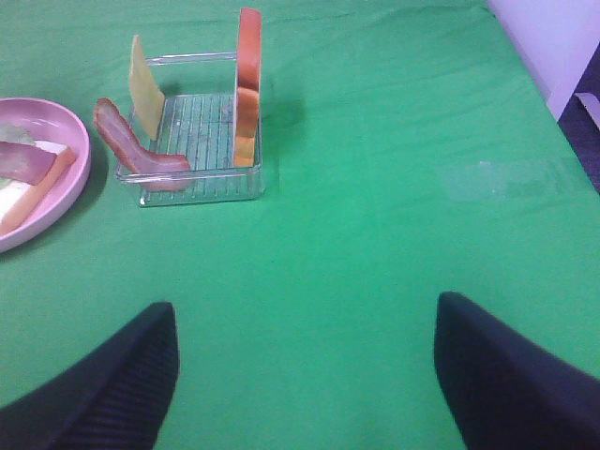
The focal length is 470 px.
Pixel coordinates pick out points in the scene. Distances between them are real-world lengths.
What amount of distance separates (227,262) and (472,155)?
27.6cm

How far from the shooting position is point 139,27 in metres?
0.65

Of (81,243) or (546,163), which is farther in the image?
(546,163)

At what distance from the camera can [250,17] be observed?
16.60 inches

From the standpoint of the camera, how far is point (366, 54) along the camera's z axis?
1.991 ft

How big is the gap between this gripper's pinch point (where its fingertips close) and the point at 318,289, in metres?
0.28

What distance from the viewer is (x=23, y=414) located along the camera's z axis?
0.231 ft

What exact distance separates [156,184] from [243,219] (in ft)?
0.29

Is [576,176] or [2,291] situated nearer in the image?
[2,291]

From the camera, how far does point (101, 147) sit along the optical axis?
1.663 feet

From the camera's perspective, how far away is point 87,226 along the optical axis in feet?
1.45

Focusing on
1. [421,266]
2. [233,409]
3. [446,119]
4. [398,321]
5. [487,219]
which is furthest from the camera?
[446,119]

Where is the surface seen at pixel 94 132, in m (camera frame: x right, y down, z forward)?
(-0.227, -0.084, 0.522)

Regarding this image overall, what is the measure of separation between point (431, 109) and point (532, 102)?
0.381 ft

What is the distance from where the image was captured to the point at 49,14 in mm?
674

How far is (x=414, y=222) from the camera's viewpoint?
0.44m

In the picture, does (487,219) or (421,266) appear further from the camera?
(487,219)

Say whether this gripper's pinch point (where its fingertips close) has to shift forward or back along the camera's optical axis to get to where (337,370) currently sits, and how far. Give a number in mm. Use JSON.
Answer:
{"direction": "forward", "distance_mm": 232}

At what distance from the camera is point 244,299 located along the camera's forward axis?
0.39 metres

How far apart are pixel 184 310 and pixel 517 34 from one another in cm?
56.9

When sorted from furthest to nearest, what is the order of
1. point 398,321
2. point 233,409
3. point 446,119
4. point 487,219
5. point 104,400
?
point 446,119 → point 487,219 → point 398,321 → point 233,409 → point 104,400

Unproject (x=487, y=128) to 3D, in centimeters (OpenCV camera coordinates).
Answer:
(20.4, -8.7, 51.7)

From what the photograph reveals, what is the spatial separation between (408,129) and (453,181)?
84 mm

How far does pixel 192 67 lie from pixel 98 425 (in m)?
0.57

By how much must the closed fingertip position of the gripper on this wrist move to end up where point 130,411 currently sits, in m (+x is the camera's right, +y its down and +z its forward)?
(-0.032, 0.007, -0.030)

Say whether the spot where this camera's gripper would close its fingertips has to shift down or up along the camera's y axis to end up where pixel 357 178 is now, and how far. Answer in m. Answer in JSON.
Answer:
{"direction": "up", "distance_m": 0.062}

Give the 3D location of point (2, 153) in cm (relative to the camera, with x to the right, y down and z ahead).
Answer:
(-28.3, -5.3, 45.1)
